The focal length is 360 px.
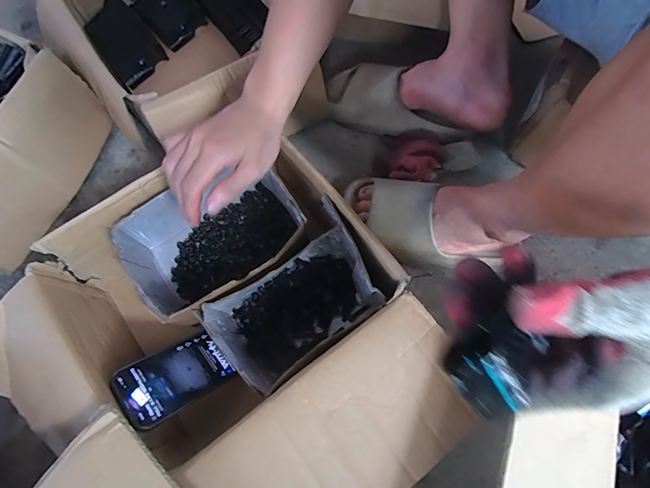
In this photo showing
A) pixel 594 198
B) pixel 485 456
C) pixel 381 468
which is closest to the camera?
pixel 594 198

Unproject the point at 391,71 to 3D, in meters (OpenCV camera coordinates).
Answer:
(0.100, -0.257, 0.544)

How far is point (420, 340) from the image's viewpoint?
1.181ft

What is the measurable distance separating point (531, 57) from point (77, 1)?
0.812 m

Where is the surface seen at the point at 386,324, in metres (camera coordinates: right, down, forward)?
(0.061, 0.081, 0.365)

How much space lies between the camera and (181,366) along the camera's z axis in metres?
0.428

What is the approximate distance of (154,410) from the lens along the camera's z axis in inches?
14.90

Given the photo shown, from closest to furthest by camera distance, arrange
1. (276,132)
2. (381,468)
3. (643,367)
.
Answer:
1. (643,367)
2. (381,468)
3. (276,132)

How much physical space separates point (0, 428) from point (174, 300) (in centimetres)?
26.6

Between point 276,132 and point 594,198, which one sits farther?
point 276,132

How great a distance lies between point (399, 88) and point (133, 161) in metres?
0.447

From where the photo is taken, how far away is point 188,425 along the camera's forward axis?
0.429 metres

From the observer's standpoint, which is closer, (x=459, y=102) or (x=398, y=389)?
(x=398, y=389)

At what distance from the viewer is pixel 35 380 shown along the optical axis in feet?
1.312

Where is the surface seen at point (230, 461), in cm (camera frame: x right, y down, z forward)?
(-8.4, 19.3, 32.3)

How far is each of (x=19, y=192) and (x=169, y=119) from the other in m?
0.252

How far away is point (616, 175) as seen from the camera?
0.683ft

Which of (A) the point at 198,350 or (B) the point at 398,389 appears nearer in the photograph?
(B) the point at 398,389

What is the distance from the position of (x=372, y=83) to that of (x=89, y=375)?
527 mm

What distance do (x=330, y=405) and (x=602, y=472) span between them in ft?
0.786

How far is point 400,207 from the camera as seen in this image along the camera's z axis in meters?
0.482

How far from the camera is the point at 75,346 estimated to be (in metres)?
0.380

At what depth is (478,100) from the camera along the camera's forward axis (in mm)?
494
